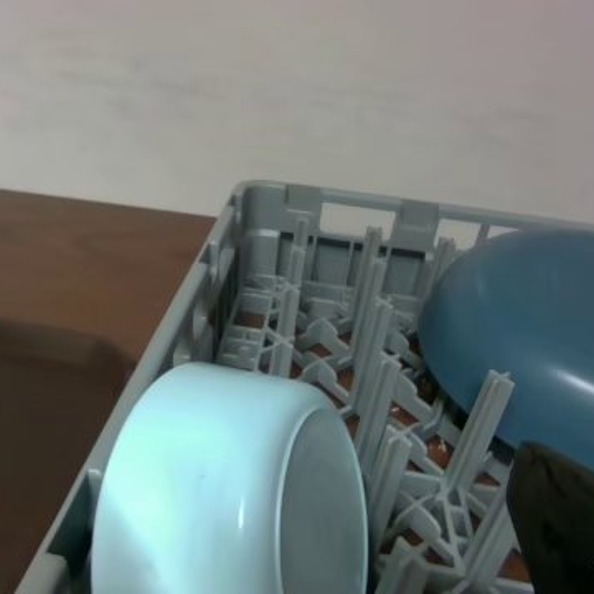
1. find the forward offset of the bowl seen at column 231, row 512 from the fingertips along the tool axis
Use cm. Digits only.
3
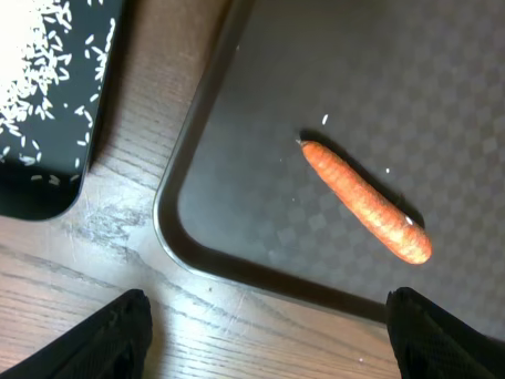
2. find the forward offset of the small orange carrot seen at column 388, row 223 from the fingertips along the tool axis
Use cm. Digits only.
14
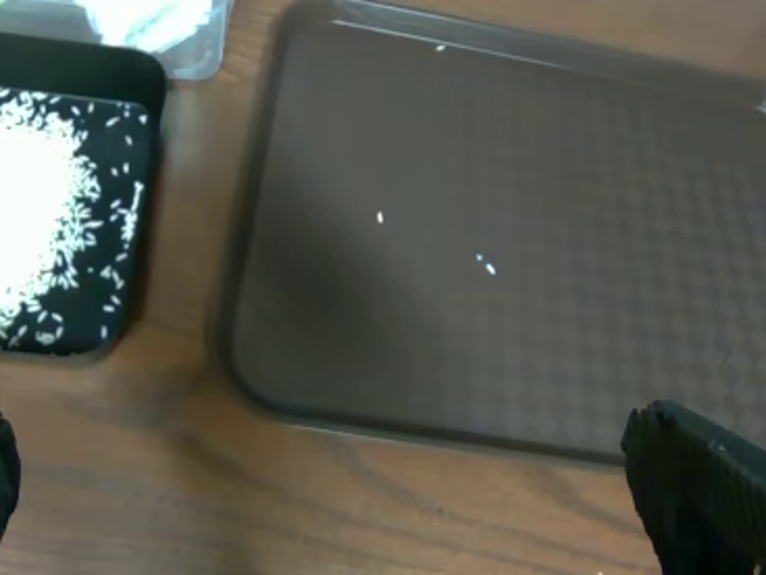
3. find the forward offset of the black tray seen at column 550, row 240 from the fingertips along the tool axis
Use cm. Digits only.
30
